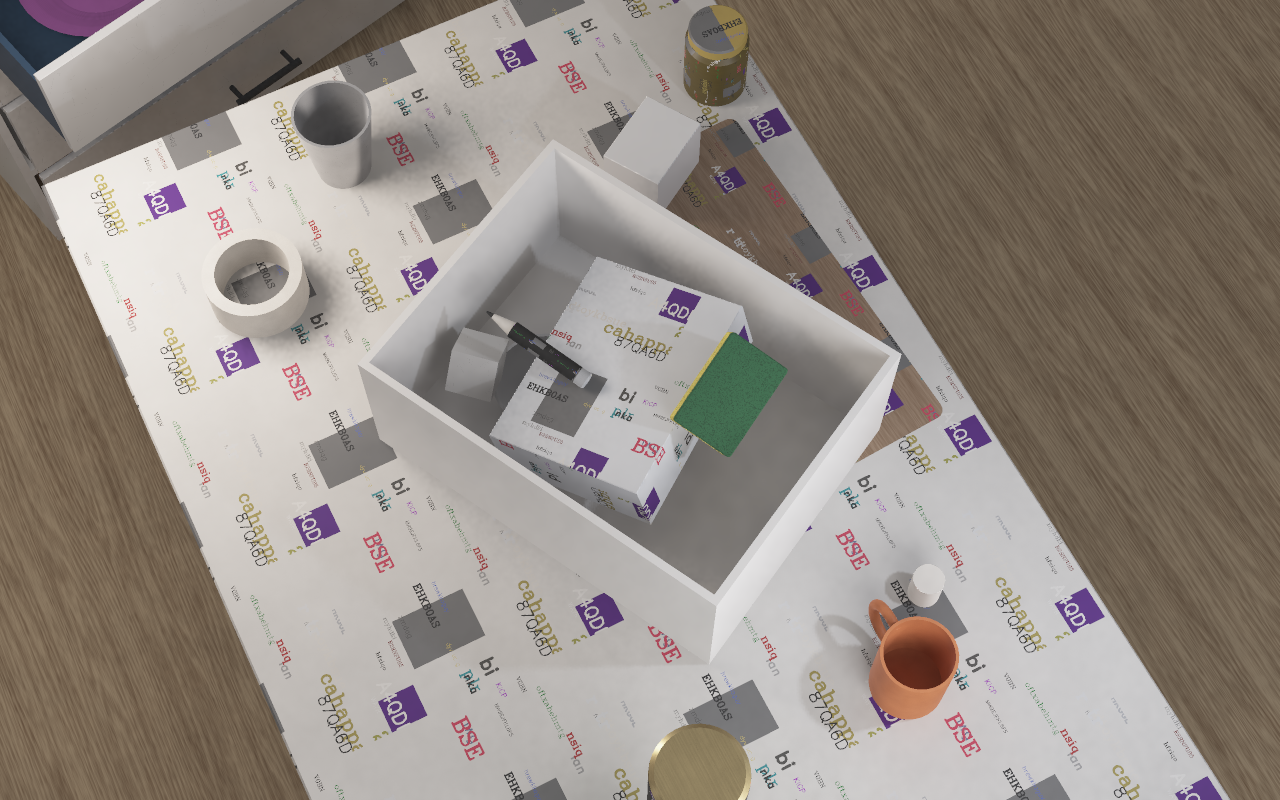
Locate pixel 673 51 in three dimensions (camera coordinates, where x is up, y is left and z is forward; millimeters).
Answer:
(385, -37, 2077)

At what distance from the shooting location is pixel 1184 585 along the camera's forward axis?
2.533m

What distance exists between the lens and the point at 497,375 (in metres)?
1.825

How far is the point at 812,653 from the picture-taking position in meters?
1.785

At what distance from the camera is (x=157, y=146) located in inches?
79.58

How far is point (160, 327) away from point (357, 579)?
350 mm

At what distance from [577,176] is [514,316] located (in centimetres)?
17.6

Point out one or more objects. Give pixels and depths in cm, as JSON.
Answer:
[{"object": "mug", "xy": [910, 663], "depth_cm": 177.7}, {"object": "box", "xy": [655, 151], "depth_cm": 193.4}]

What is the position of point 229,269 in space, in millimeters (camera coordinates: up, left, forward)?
(135, 424, 1942)

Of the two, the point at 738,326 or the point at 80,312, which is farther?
the point at 80,312

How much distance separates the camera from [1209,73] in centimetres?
288.4

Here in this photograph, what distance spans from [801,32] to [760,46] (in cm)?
7.0

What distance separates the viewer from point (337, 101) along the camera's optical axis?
1963 millimetres

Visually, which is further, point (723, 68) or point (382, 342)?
point (723, 68)

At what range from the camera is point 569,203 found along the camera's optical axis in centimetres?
189.9

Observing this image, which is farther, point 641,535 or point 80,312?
point 80,312

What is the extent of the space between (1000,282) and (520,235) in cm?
106.8

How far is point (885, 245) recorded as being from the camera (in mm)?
2753
